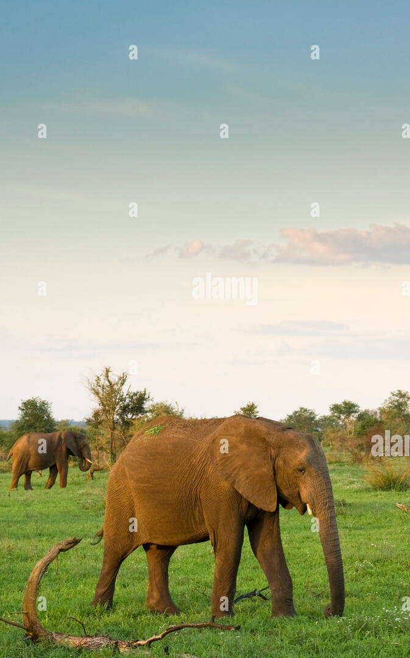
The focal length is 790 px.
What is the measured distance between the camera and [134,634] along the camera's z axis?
10333 mm

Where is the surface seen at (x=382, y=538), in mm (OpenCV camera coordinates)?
(3981, 4708, 17786)

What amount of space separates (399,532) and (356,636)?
9.36 m

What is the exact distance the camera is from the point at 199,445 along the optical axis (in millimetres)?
11789

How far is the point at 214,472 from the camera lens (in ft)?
37.0

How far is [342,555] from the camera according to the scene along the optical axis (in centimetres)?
1593

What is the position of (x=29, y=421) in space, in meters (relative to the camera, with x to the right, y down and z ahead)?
(-13.26, 7.01, 60.49)

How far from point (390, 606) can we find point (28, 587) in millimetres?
5350

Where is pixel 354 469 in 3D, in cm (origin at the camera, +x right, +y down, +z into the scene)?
(700, 659, 3712)

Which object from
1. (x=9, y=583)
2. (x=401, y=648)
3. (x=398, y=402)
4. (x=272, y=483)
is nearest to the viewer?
(x=401, y=648)

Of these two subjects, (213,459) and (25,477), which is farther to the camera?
(25,477)

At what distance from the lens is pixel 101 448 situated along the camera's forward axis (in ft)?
141

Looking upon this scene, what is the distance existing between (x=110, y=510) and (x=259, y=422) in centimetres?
279

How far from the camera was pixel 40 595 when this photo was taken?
12835mm

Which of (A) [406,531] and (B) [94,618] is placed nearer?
(B) [94,618]

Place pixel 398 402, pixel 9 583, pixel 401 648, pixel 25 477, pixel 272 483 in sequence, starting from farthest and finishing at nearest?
1. pixel 398 402
2. pixel 25 477
3. pixel 9 583
4. pixel 272 483
5. pixel 401 648

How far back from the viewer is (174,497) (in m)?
11.6

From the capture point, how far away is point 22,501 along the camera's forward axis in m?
26.3

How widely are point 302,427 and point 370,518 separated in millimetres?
50112

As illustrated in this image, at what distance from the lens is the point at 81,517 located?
73.4 feet

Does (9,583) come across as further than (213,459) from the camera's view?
Yes

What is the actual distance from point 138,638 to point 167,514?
2.04 m

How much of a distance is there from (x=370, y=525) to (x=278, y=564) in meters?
9.59
